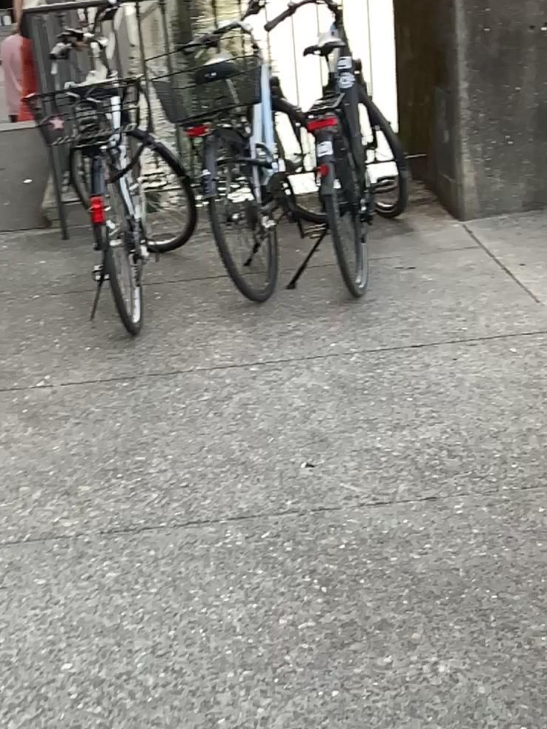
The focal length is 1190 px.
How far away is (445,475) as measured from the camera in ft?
10.4

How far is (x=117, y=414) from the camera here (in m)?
3.76

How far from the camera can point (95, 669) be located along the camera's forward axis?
8.05 ft

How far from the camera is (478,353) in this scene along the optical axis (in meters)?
4.01

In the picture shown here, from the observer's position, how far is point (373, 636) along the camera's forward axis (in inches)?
98.8

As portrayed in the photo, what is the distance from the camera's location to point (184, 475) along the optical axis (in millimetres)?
3302

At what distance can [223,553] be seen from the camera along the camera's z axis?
288cm

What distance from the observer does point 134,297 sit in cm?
452

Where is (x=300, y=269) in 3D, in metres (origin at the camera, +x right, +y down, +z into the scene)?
(0.11, -0.39, 4.96)

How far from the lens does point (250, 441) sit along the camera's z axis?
137 inches
